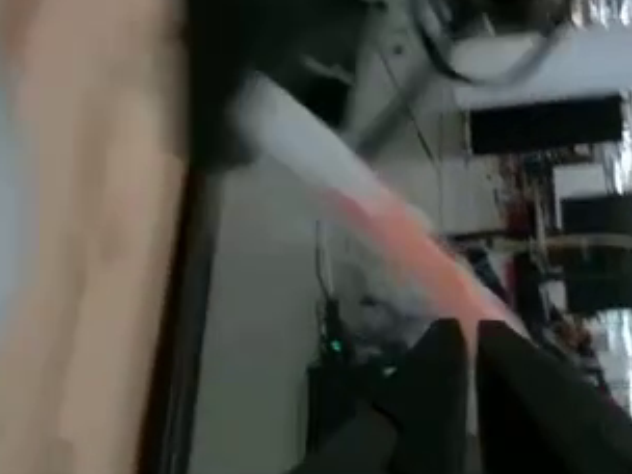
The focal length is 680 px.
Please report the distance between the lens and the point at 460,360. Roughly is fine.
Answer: 86 millimeters
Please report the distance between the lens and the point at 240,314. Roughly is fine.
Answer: 2455 millimeters
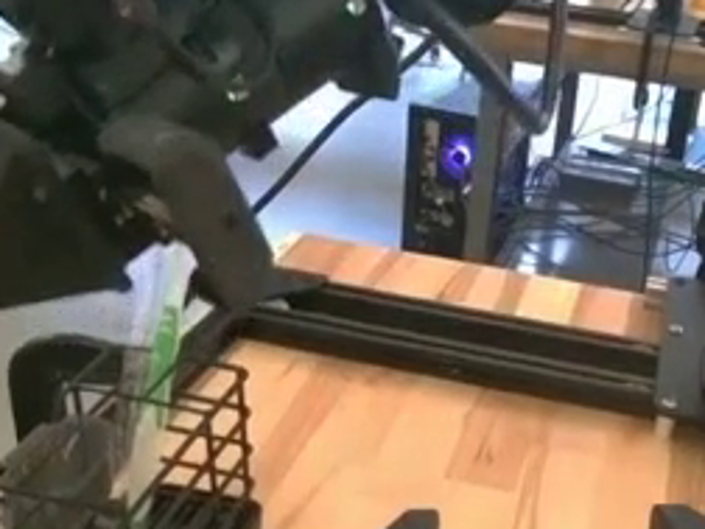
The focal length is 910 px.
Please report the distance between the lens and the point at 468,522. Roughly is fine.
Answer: 490 millimeters
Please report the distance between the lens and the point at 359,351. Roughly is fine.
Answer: 645 millimeters
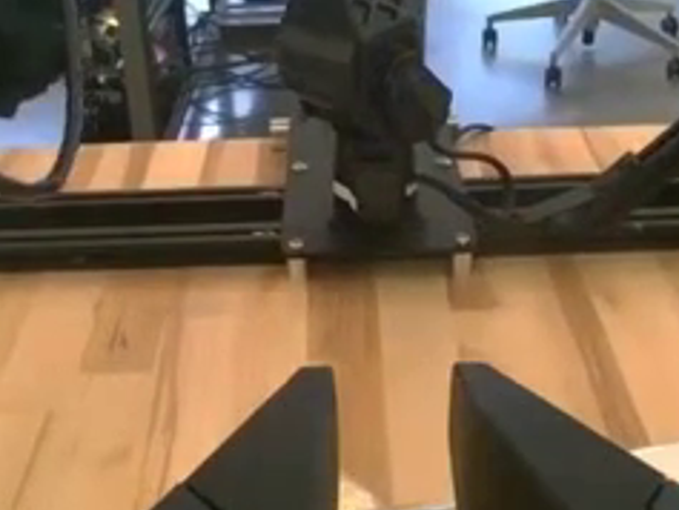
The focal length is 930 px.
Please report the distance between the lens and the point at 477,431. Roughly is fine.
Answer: 92 millimeters
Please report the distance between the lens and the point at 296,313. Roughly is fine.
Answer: 571 millimeters
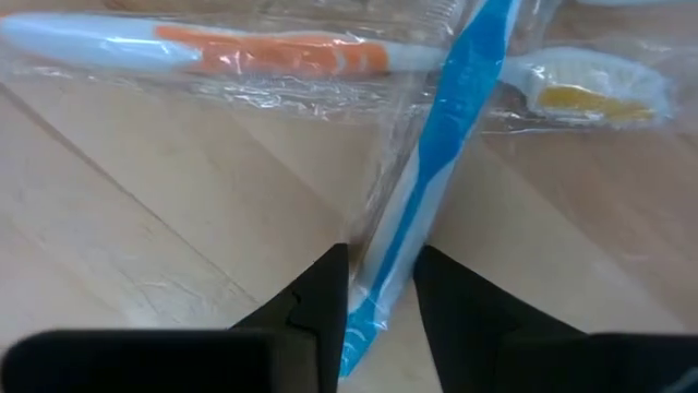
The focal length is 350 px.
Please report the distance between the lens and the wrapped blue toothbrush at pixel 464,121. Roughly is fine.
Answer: 83 millimeters
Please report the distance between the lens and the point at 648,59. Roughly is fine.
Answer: 81 millimeters
